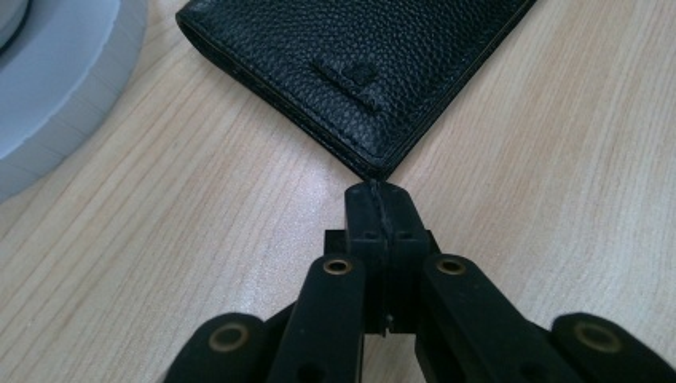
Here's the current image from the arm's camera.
### Say the depth of the spot at 619,160.
Around 0.121 m.

### which of the spot at 300,313 and the spot at 98,213 does the camera see from farther away
The spot at 98,213.

### Judging from the image, how far is the spot at 349,351 from the spot at 98,213?
Around 0.106 m.

### Looking at this photo, what's the depth of the spot at 64,208?
Around 0.116 m.

### Pick the farther one: the spot at 349,351 or the spot at 72,217.
The spot at 72,217.

